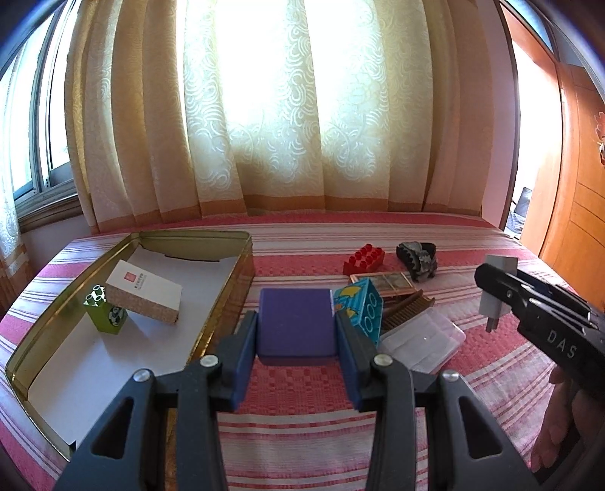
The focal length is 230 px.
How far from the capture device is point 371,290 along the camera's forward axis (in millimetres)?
206

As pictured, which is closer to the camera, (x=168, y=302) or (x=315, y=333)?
(x=315, y=333)

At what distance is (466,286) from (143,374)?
357mm

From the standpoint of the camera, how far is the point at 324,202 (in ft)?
1.56

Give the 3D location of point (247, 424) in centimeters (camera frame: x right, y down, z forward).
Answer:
(-3.4, 11.6, 12.9)

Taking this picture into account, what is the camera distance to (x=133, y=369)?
0.15 meters

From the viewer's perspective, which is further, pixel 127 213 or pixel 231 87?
pixel 127 213

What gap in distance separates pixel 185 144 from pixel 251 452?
1.497ft

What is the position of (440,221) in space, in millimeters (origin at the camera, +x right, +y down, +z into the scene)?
(346, -87, 471)

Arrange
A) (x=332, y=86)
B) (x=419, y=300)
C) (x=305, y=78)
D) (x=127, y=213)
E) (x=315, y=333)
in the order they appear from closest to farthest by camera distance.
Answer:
(x=315, y=333)
(x=419, y=300)
(x=305, y=78)
(x=332, y=86)
(x=127, y=213)

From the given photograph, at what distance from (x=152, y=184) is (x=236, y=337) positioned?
43.5 cm

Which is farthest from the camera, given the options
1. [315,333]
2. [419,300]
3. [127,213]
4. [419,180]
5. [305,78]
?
[419,180]

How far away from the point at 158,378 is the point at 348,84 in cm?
48.6

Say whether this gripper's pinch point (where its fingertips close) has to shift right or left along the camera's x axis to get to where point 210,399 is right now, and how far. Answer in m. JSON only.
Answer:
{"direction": "left", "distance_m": 0.028}

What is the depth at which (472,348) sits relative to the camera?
173 millimetres

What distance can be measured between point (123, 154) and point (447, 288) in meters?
0.60

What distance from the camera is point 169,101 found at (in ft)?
0.97

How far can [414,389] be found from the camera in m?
0.07

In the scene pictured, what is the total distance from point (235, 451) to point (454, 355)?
20.6 centimetres

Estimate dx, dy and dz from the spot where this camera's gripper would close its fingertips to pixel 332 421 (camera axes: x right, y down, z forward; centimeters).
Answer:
(2.6, 8.0, 0.2)

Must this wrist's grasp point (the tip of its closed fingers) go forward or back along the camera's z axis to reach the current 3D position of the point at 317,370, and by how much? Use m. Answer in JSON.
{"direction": "forward", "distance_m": 0.041}

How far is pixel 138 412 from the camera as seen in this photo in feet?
0.15

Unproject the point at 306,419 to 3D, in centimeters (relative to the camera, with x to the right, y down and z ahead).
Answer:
(0.8, 11.4, 13.4)

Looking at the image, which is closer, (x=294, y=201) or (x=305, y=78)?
(x=305, y=78)

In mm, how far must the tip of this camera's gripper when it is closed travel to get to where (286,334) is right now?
25

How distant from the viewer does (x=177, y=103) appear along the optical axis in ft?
1.01

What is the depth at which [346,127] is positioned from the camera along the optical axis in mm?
394
